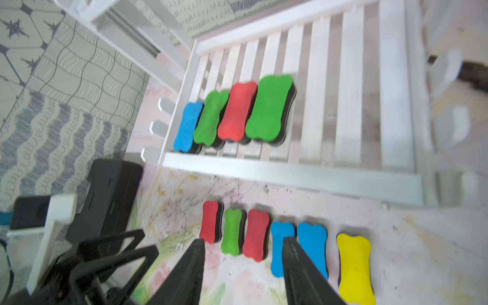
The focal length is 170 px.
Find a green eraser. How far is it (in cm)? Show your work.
Pixel: (216, 101)
Opposite edges: (207, 146), (214, 90)
Size in the image = √((214 - 207)² + (146 - 90)²) = 56 px
Physical size ≈ 7.2 cm
Distance from the camera = focal length · physical size / size in the image = 170 · 7.2 / 56 = 21.9 cm
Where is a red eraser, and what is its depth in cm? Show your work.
Pixel: (255, 248)
Opposite edges: (246, 234), (268, 237)
Size in the image = √((268 - 246)² + (237 - 234)²) = 22 px
Physical size ≈ 3.6 cm
Distance from the camera = focal length · physical size / size in the image = 170 · 3.6 / 22 = 27.8 cm
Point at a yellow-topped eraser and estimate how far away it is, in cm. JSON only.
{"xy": [354, 246], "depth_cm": 21.5}
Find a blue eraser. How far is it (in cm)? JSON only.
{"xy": [312, 234], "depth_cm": 24.1}
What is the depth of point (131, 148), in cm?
58.4
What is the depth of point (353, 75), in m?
0.167
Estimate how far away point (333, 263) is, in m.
0.236
